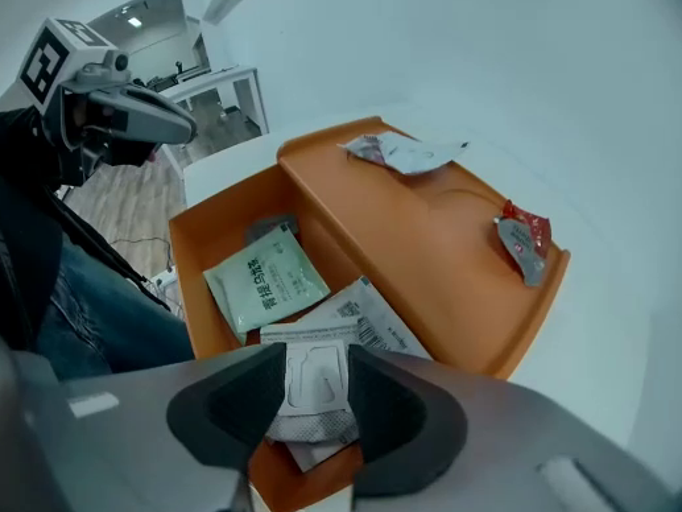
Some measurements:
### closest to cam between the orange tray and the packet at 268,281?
orange tray

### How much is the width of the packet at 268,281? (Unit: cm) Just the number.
9.2

